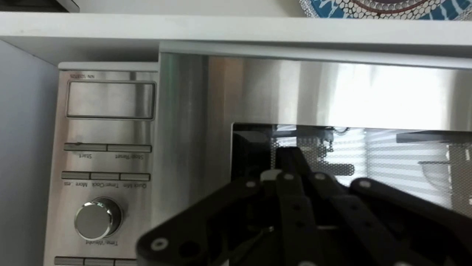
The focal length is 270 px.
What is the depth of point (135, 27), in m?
0.20
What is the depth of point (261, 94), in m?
0.20
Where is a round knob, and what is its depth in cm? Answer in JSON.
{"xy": [99, 214], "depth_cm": 19.3}
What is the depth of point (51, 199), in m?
0.21
